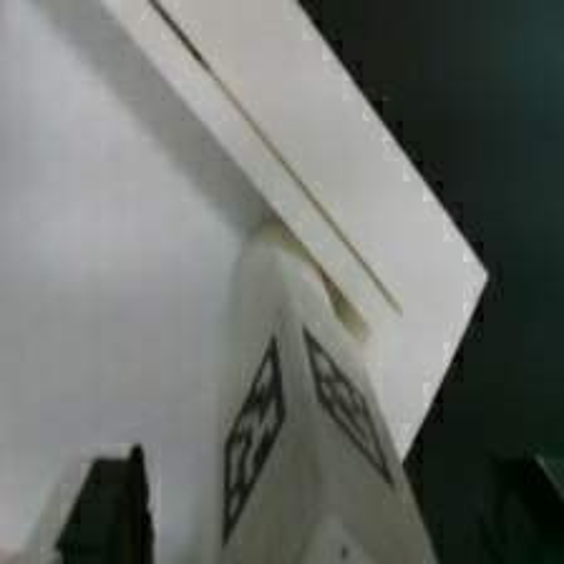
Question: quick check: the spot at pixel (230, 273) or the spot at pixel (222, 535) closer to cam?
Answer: the spot at pixel (222, 535)

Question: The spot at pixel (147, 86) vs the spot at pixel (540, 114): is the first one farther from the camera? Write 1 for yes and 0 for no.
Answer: 0

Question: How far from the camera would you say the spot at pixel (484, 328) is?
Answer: approximately 16.0cm

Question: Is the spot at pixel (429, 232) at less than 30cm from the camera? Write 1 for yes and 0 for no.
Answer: 1

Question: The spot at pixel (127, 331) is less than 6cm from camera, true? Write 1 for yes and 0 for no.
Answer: 0

